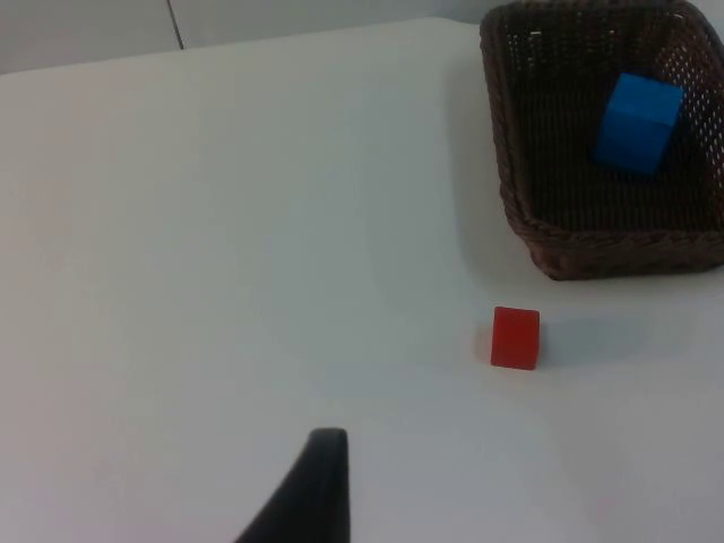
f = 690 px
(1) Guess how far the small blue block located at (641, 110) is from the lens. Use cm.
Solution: 51.6 cm
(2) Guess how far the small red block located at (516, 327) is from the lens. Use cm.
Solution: 44.6 cm
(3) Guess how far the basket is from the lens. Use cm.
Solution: 52.8 cm
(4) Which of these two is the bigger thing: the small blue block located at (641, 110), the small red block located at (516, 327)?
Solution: the small blue block
